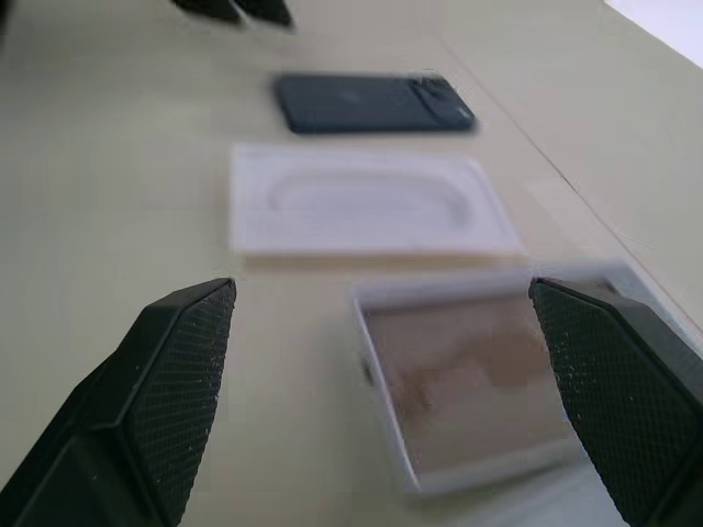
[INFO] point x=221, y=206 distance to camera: 255 mm
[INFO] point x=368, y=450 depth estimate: 173 mm
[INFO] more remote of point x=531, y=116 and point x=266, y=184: point x=531, y=116
